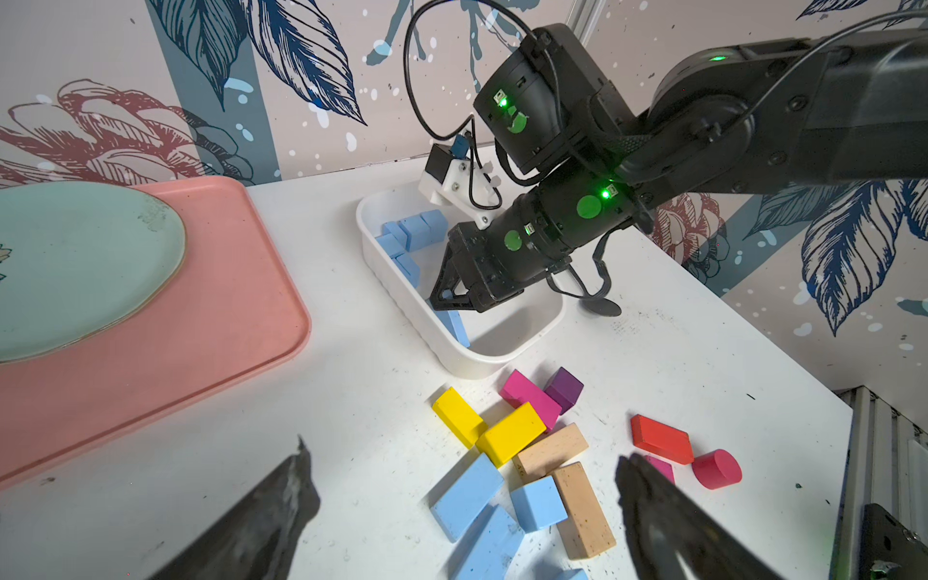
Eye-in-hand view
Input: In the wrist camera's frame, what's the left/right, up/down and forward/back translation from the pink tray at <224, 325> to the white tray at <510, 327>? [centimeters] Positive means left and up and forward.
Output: [-28.6, -1.4, 9.2]
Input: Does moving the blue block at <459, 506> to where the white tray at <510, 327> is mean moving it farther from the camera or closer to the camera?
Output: farther
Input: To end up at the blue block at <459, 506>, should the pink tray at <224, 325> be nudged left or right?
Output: right
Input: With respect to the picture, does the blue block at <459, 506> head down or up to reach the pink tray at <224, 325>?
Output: up
